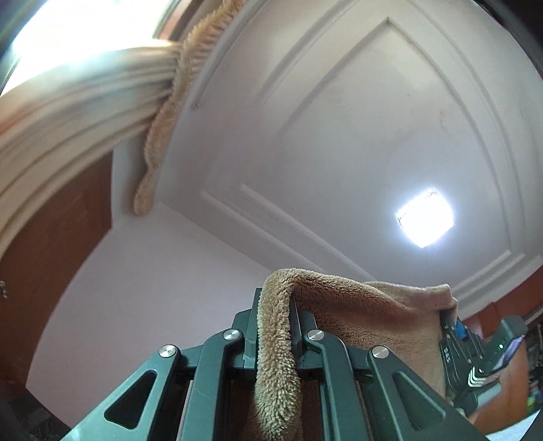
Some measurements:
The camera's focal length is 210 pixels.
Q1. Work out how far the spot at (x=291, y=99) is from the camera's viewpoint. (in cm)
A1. Close to 131.8 centimeters.

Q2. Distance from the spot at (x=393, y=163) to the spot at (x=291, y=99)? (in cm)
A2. Straight line: 97.5 centimeters.

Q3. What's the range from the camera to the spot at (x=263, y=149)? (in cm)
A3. The spot at (x=263, y=149) sits about 166.1 centimeters away.

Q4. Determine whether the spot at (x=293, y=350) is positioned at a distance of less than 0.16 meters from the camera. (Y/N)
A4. Y.

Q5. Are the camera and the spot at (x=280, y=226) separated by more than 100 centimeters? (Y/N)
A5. Y.

